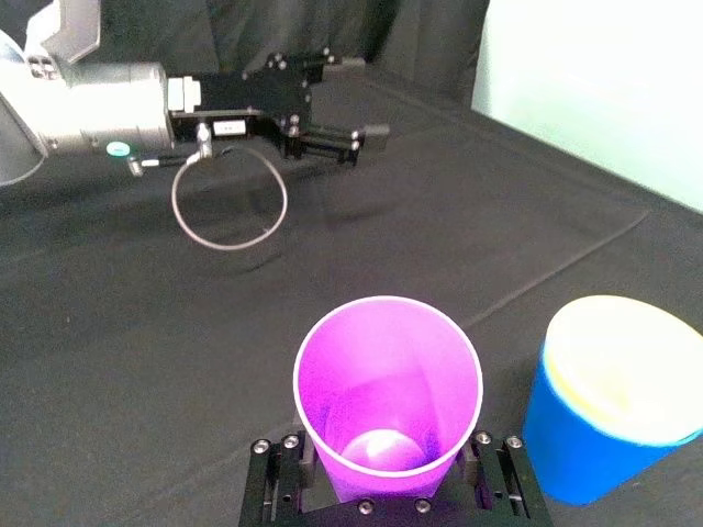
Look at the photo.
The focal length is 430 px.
(1) I'd like the distance from the camera to the spot at (71,282).
Solution: 0.343 meters
(2) Is it more than 0.3 meters from the camera to the spot at (586,418)?
Solution: no
(3) Range to the spot at (10,267)?
Solution: 0.357 meters
